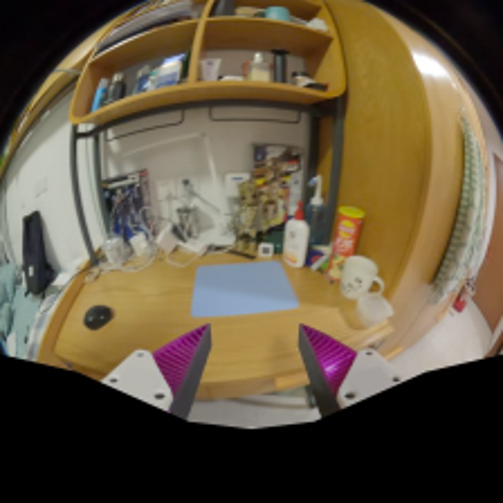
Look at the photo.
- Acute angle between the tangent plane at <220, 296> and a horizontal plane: 1 degree
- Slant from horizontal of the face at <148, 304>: 0 degrees
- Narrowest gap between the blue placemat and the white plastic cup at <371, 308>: 0.149 metres
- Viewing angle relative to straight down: 59 degrees
